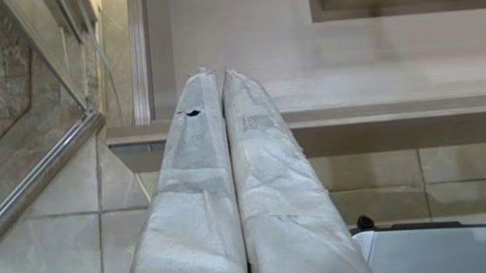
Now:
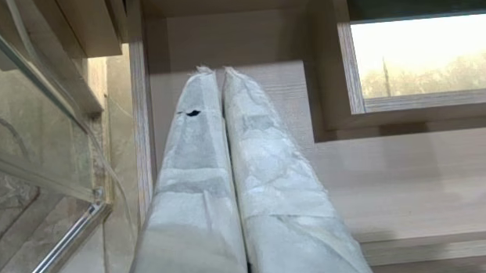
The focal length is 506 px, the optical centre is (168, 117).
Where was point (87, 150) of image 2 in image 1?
[80, 60]
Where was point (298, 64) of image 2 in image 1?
out of view
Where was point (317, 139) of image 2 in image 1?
[314, 19]
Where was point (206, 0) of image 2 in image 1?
out of view
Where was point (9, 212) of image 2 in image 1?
out of view
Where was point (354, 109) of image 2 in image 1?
out of view
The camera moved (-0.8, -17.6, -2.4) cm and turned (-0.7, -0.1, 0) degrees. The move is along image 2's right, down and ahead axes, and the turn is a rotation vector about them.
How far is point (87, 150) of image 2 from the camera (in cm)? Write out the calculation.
Match in image 1: (80, 60)
Lens distortion: small
Without the rotation = (80, 60) rotated by (0.7, 0.1, 0) degrees = (81, 54)
Parallax in y = 54 − 150 = -96 px
Pixels from centre = 54 − 117 = -63 px
Depth = (focal length × move down − pixels from centre × move ahead) ÷ parallax = (506 × (-17.6) − (-63) × (-2.4)) ÷ (-96) = (-8905.6 − 151.2) ÷ (-96) = -9056.8 ÷ (-96) = 94.3 cm
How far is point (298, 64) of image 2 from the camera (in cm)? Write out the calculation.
Match in image 1: out of view, so can't triangulate
Depth ≈ 74.4 cm
